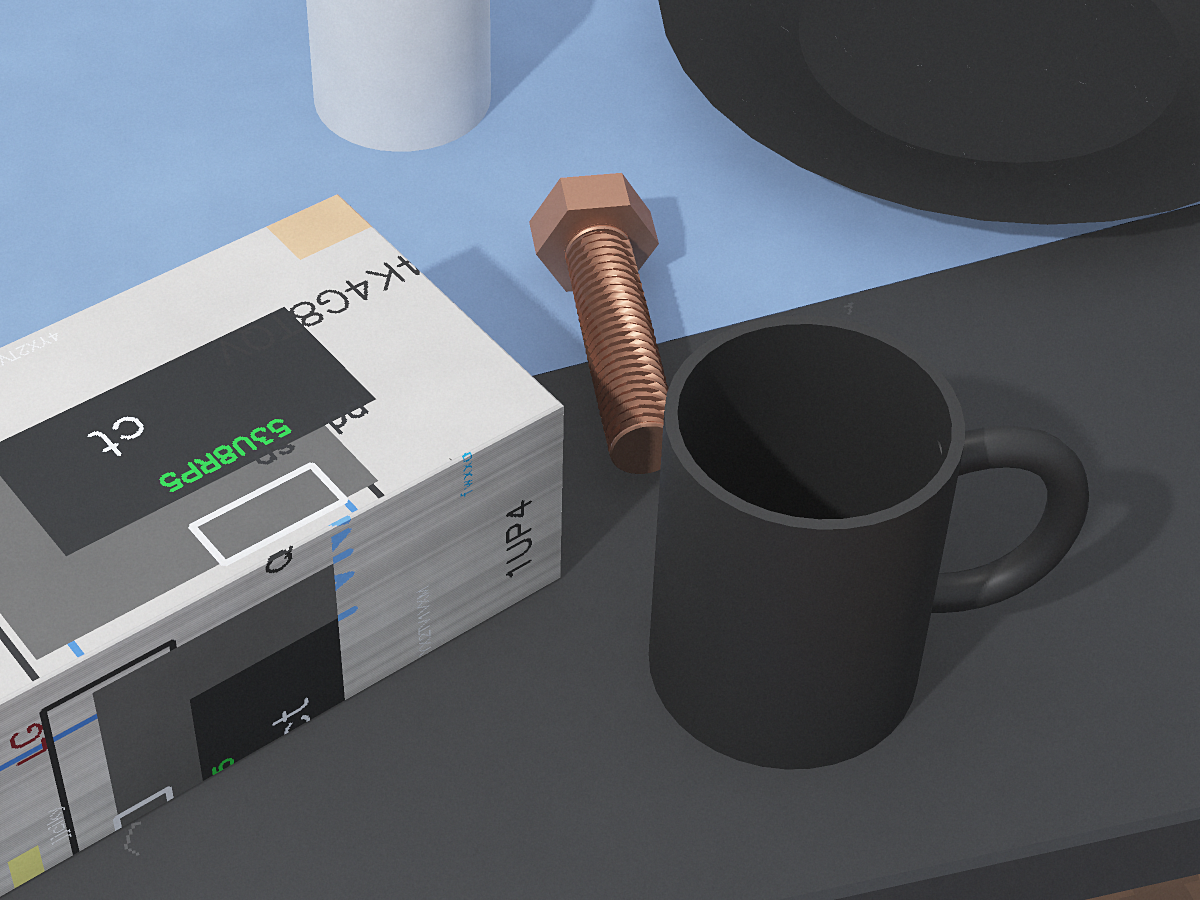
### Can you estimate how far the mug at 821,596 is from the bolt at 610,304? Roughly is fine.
~15 centimetres

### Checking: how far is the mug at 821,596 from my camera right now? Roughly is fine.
~53 centimetres

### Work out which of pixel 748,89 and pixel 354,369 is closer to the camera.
pixel 354,369

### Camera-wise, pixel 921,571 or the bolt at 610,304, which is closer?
pixel 921,571

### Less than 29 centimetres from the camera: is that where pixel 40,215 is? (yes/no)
no

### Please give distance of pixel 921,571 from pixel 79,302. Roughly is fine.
~28 centimetres

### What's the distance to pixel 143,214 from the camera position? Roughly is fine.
~71 centimetres

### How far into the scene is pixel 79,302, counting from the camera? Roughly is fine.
~68 centimetres

